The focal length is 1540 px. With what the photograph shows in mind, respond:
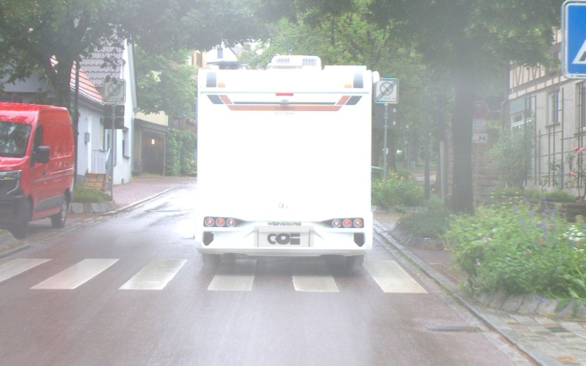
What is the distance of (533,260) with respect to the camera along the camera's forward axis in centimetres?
1557

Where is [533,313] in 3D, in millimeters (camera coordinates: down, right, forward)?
(1263, 2342, 15002)

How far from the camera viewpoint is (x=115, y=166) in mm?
55365

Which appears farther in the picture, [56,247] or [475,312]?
[56,247]

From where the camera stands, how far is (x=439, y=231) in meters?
25.4

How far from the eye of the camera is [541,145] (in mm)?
40629

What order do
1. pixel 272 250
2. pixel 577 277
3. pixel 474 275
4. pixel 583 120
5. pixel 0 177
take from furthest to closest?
pixel 583 120
pixel 0 177
pixel 272 250
pixel 474 275
pixel 577 277

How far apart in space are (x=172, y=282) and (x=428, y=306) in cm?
375

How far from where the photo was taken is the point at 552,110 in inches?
1587

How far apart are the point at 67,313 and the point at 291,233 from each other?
15.5ft

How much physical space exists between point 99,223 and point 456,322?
1834 cm

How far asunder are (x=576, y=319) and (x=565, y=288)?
0.56 m

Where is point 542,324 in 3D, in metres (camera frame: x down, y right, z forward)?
(1.34, 2.38, 14.73)

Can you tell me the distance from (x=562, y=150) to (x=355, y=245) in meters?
21.5

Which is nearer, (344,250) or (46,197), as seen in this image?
(344,250)

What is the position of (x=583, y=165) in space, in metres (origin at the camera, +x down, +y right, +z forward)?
(-0.43, 7.06, 37.47)

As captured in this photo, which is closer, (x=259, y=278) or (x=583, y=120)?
(x=259, y=278)

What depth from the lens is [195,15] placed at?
3762 cm

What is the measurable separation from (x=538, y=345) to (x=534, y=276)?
229 centimetres

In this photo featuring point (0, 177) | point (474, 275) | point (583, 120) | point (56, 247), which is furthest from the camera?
point (583, 120)

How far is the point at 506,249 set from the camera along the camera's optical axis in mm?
15629

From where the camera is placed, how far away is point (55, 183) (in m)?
28.7

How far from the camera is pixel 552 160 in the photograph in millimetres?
40191
